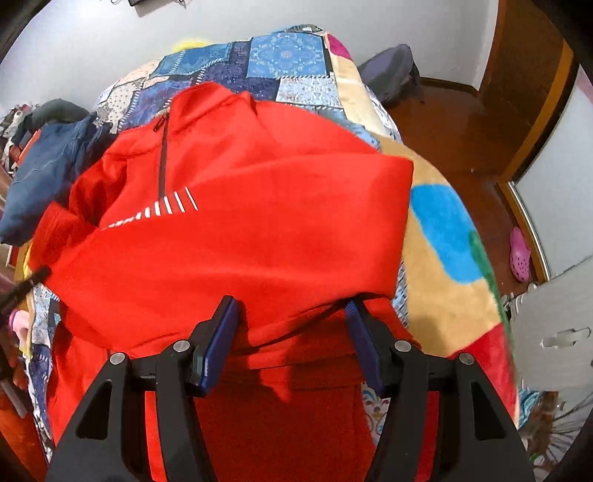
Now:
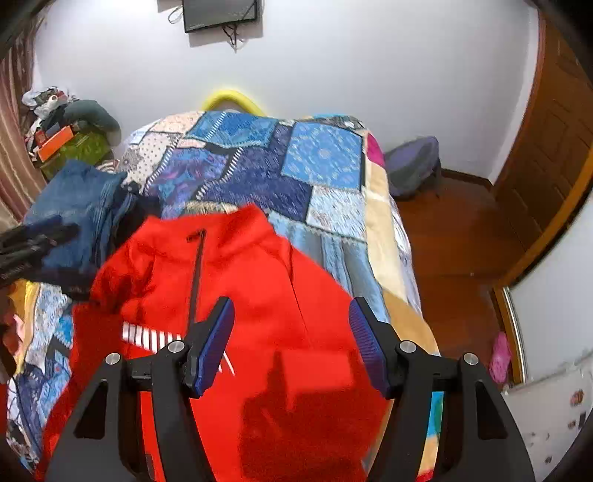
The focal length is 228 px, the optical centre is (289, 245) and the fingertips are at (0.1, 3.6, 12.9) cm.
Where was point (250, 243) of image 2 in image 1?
[214, 106]
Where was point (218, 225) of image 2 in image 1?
[179, 100]
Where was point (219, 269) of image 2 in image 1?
[185, 135]
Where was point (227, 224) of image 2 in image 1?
[188, 95]
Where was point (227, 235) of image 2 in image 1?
[189, 104]
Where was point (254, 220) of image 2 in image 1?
[216, 88]
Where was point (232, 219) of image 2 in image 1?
[192, 91]
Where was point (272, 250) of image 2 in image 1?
[238, 106]
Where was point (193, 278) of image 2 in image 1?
[161, 153]
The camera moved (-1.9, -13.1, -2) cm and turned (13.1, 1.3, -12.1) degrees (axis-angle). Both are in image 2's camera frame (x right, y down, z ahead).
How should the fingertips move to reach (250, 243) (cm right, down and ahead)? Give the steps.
Same point in image 1: (214, 106)
Lens distortion: too large to triangulate
Depth by eye ≈ 28.8 cm
Right of the camera ≈ -5.1 cm
Down from the camera ≈ -0.3 cm
From the fingertips = (right, down, depth) - fingertips = (-5.1, -0.3, 28.8) - (0.1, 3.6, 12.9) = (-5.2, -3.9, 15.9) cm
Between the fingers? no
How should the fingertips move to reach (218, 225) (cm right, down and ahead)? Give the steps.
Same point in image 1: (179, 100)
Lens distortion: too large to triangulate
Depth by eye ≈ 29.0 cm
Right of the camera ≈ -9.4 cm
Down from the camera ≈ -2.7 cm
From the fingertips = (right, down, depth) - fingertips = (-9.4, -2.7, 29.0) - (0.1, 3.6, 12.9) = (-9.5, -6.3, 16.1) cm
Between the fingers? no
